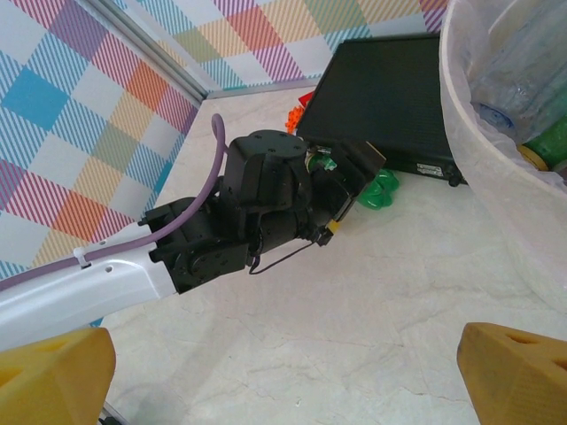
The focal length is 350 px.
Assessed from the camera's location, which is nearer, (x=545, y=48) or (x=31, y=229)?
(x=545, y=48)

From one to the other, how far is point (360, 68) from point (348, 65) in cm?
2.7

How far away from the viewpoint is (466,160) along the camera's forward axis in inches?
7.23

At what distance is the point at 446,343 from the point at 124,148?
762 millimetres

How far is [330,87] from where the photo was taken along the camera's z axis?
0.575m

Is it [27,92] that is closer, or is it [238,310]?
[238,310]

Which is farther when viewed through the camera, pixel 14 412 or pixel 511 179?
pixel 511 179

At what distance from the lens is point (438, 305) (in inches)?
16.42

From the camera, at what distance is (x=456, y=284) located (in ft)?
1.363

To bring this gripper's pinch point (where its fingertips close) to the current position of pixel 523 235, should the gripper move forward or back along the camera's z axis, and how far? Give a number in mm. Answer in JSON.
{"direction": "forward", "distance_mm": 96}

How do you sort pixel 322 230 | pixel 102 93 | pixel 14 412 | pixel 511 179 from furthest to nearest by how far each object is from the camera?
pixel 102 93
pixel 322 230
pixel 511 179
pixel 14 412

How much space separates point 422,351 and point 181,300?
430 mm

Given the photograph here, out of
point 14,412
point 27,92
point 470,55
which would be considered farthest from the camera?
point 27,92

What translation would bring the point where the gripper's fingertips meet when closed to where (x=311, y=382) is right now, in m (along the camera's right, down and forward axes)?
(0.041, 0.190, 0.368)

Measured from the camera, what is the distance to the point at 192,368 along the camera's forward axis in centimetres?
57.6

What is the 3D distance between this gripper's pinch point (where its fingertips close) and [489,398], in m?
0.050

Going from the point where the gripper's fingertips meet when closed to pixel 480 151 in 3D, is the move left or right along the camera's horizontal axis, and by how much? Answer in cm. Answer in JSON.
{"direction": "right", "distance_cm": 9.5}

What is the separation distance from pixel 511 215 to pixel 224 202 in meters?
0.233

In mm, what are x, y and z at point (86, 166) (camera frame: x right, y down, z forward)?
(-421, -102, 755)

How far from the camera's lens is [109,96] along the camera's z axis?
2.546ft

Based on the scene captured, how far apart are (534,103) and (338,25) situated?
0.480m

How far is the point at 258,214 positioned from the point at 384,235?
23.4cm

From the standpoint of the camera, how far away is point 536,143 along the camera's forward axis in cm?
23.7

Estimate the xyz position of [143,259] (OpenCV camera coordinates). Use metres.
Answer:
(-0.114, 0.039, 0.290)

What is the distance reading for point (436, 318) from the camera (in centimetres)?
41.3

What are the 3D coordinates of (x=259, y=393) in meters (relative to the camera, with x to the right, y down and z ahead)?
(-0.029, 0.257, 0.495)

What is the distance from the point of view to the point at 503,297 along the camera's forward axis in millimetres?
385
